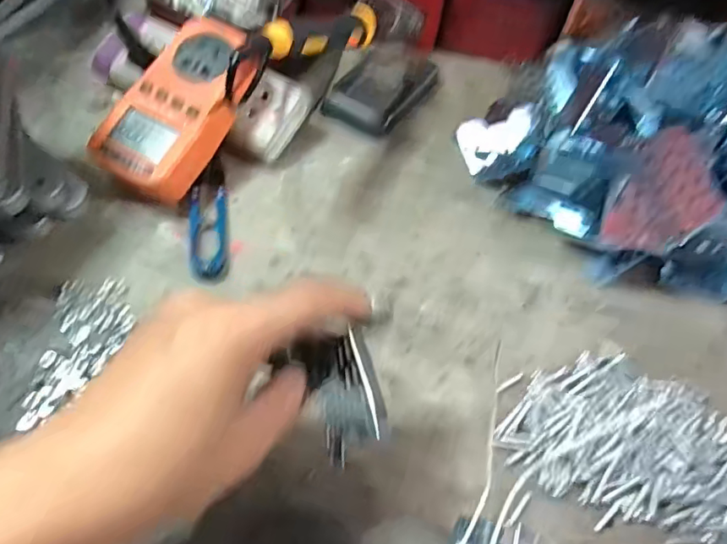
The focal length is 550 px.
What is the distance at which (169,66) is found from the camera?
0.383 m

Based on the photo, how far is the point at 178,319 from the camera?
188 millimetres

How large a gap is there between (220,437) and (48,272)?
0.737ft

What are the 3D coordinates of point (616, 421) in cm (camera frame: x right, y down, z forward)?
(14.2, 8.4, 30.9)

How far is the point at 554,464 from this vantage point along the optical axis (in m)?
0.295

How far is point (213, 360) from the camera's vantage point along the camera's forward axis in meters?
0.184

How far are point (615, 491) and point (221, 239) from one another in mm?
278

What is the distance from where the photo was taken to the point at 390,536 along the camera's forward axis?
272 millimetres

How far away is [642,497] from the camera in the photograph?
11.39 inches

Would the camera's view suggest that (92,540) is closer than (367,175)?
Yes

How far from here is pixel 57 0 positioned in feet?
1.606

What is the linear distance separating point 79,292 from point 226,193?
0.118 meters

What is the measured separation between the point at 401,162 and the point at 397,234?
0.076 metres

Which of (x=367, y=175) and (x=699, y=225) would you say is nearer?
(x=699, y=225)

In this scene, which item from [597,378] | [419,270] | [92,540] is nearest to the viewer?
[92,540]

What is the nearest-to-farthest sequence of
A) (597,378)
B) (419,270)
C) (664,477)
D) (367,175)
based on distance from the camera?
(664,477), (597,378), (419,270), (367,175)

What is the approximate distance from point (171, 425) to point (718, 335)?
0.355m

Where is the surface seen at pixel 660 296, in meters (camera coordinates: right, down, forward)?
(0.204, 0.017, 0.376)

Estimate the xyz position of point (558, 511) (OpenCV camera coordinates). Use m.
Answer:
(0.102, 0.125, 0.286)

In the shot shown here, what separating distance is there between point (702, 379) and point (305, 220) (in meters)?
0.276

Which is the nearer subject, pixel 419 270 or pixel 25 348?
pixel 25 348

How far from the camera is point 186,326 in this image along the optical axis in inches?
7.30

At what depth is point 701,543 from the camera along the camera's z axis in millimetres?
281
